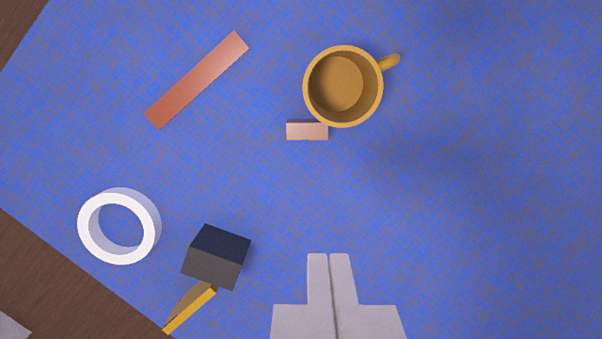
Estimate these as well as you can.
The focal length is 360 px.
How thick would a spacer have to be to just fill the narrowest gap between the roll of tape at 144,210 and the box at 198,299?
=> About 8 cm
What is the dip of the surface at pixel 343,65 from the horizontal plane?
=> About 0 deg
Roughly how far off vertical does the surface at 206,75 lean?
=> About 90 deg
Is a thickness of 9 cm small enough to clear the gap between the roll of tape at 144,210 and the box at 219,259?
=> No
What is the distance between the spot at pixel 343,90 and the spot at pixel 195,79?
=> About 19 cm
